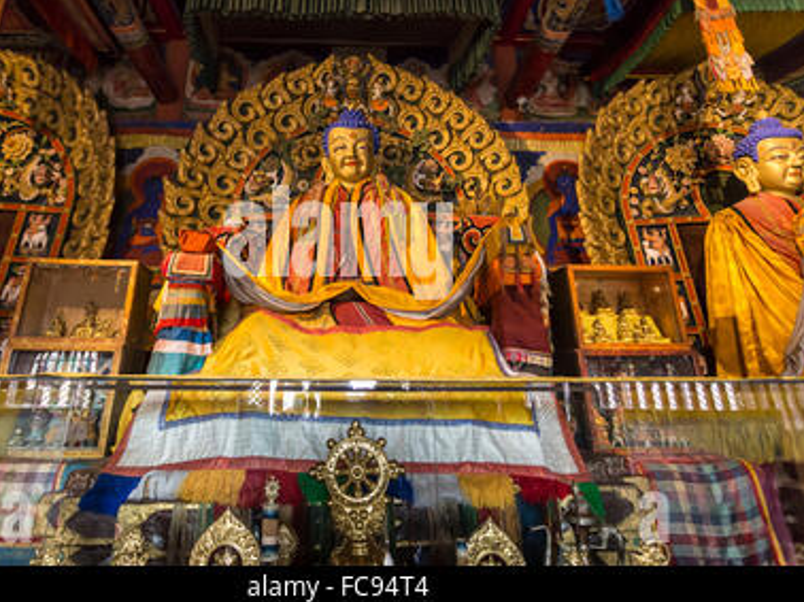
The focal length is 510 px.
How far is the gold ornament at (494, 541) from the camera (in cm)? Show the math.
Edge pixels: (463, 556), (523, 556)
True span ≈ 19.1 cm
Apparent span = 523 − 463 = 60 px
Depth = focal length × true span ÷ apparent span = 510 × 19.1 ÷ 60 = 162.3 cm
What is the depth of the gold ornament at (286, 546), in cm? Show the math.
Edge pixels: (287, 524), (286, 565)
True span ≈ 13.3 cm
Apparent span = √((287 − 286)² + (565 − 524)²) = 41 px
Depth = focal length × true span ÷ apparent span = 510 × 13.3 ÷ 41 = 165.4 cm
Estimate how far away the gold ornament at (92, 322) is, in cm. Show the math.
Edge pixels: (72, 329), (117, 329)
True span ≈ 29.7 cm
Apparent span = 117 − 72 = 45 px
Depth = focal length × true span ÷ apparent span = 510 × 29.7 ÷ 45 = 336.6 cm
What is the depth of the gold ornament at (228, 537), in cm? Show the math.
Edge pixels: (189, 553), (260, 552)
True span ≈ 22.0 cm
Apparent span = √((260 − 189)² + (553 − 552)²) = 71 px
Depth = focal length × true span ÷ apparent span = 510 × 22.0 ÷ 71 = 158.0 cm
